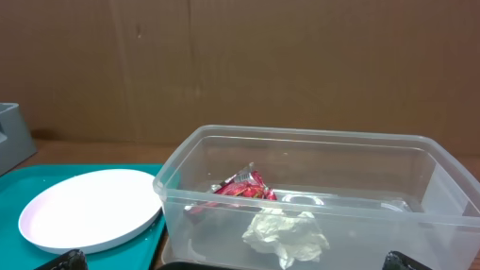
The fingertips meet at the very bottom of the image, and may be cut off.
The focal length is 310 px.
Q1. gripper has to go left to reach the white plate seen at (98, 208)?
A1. Yes.

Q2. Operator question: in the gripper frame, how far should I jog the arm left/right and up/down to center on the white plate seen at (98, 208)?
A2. It's 19.3 cm to the left and 17.8 cm down.

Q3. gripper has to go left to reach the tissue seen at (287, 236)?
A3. No.

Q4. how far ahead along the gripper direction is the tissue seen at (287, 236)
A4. 16.5 cm more.

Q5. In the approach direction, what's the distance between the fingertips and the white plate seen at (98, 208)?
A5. Estimated 28.9 cm.

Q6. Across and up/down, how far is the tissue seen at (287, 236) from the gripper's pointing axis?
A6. To line the gripper up with the tissue seen at (287, 236) in its own frame, it should move 5.1 cm to the right and 12.4 cm down.

